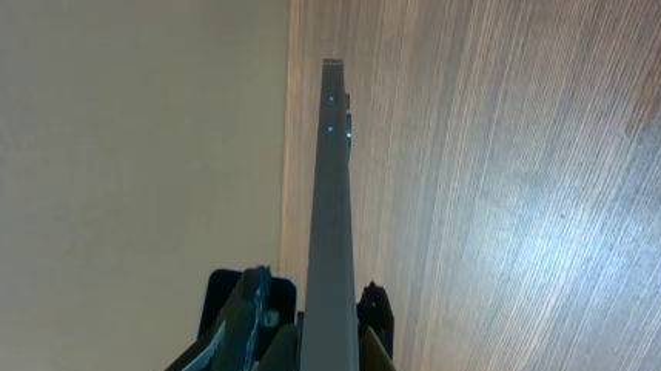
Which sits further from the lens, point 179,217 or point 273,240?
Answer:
That would be point 273,240.
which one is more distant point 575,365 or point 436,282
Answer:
Point 436,282 is the farther one.
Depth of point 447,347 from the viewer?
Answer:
That's 57.8 cm.
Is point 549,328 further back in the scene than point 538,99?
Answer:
Yes.
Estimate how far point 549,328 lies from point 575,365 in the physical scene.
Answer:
Looks like 3.8 cm.
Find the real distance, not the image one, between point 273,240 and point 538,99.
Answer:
Roughly 46.4 cm.
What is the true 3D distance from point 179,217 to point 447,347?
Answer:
Close to 34.9 cm.
